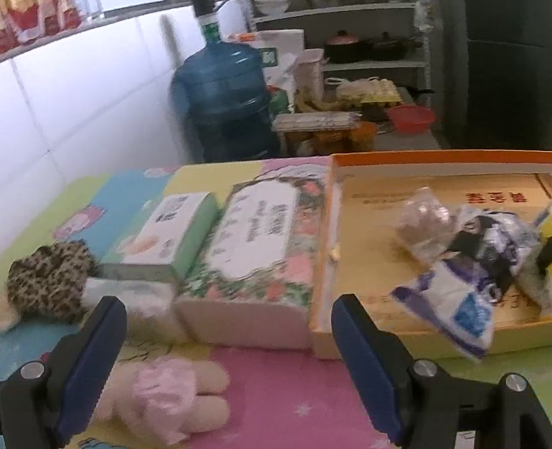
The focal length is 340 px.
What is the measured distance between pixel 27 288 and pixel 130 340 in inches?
4.63

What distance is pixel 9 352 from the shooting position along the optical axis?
0.239m

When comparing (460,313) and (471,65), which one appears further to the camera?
(471,65)

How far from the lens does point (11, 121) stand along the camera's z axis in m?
0.414

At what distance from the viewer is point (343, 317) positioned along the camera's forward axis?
10.6 cm

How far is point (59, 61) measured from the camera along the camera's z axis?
50.3 centimetres

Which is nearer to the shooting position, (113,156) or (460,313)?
(460,313)

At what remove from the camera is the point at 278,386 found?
203 millimetres

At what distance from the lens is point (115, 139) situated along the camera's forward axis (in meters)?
0.693

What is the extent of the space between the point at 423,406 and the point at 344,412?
138mm

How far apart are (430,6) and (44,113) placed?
6.108ft

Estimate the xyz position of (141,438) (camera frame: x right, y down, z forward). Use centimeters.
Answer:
(-7.9, 13.6, 17.1)

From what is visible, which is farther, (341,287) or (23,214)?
(23,214)

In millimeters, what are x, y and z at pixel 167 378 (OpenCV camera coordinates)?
(-63, 94, 184)

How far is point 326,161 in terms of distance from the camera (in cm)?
43.0

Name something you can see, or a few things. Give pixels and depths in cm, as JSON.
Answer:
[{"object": "orange box", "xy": [446, 335], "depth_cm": 16.9}, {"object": "pink toy", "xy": [168, 396], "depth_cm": 17.5}]

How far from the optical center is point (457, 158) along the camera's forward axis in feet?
1.113

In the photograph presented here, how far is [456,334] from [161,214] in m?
0.227
